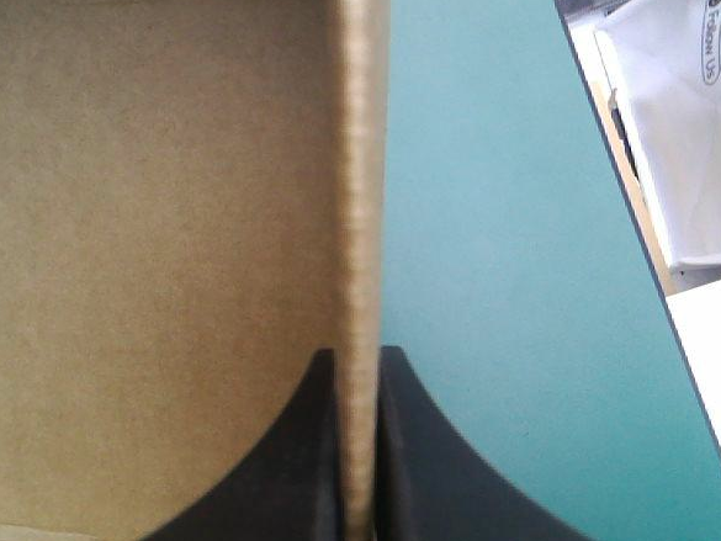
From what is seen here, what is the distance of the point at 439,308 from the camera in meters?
0.269

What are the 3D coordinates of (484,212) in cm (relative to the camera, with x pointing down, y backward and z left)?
(-2.6, -27.5, -5.6)

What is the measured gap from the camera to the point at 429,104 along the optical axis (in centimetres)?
27.7

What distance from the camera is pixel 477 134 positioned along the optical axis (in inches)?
10.92

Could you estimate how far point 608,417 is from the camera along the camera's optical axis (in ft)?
0.892

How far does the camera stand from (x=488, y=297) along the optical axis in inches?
10.69

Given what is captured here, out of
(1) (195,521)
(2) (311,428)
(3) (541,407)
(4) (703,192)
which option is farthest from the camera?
(4) (703,192)

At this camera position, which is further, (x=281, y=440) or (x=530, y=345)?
(x=530, y=345)

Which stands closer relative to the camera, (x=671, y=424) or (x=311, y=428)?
(x=311, y=428)

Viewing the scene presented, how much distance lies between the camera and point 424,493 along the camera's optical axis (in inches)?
2.91

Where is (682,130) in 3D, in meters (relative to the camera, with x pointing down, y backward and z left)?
(-0.104, -0.450, -0.236)

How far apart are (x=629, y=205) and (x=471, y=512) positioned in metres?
0.247

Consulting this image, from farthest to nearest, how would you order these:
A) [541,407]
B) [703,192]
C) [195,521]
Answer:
[703,192] > [541,407] > [195,521]

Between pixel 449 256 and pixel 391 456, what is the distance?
194mm

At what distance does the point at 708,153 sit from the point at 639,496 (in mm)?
274

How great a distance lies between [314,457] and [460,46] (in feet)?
0.796

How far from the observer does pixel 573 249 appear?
0.909 ft

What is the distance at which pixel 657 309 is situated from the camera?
0.913 ft

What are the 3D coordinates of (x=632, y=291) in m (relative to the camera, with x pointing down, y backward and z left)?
(0.009, -0.278, -0.122)

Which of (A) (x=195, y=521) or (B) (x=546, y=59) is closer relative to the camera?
(A) (x=195, y=521)

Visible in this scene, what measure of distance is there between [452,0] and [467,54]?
0.090 ft

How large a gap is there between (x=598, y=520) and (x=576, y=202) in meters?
0.137

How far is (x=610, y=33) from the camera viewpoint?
0.468 m
